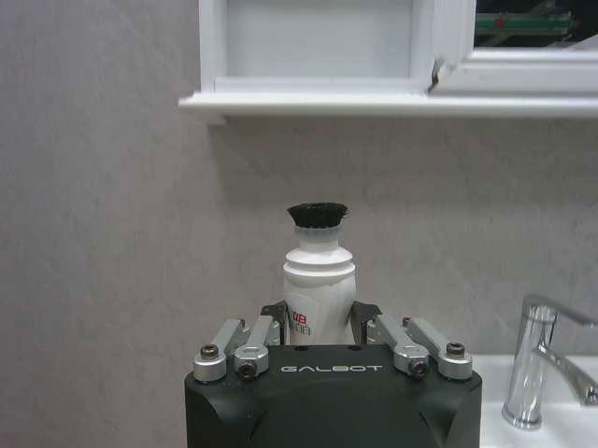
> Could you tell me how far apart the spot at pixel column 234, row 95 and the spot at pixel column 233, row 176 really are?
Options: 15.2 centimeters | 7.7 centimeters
15.2 centimeters
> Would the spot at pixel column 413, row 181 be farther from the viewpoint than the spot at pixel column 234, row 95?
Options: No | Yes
Yes
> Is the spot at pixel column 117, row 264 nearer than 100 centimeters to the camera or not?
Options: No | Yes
Yes
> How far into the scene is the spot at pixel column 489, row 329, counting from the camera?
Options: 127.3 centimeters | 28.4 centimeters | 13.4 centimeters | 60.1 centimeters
60.1 centimeters
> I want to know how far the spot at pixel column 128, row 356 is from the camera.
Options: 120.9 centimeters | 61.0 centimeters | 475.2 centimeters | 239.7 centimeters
61.0 centimeters
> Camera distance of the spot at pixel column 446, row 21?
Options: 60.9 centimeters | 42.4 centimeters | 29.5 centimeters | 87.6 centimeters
42.4 centimeters
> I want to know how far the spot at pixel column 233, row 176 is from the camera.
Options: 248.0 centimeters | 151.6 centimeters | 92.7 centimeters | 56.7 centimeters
56.7 centimeters
